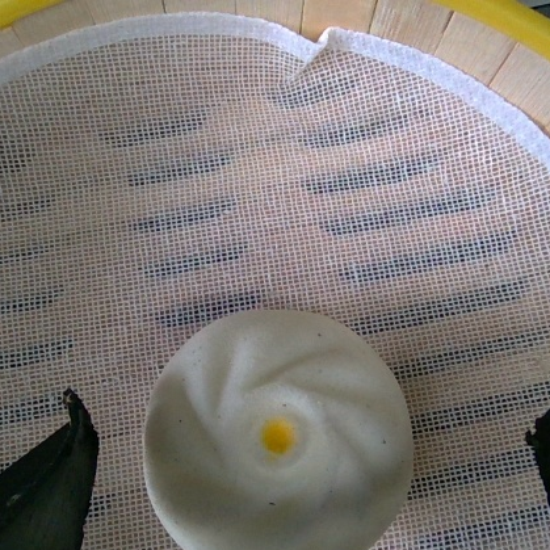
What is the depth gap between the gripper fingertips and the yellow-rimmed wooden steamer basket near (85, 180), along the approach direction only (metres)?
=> I'd say 0.059 metres.
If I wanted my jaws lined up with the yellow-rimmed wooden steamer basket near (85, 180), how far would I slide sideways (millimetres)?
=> Best guess: 55 millimetres left.
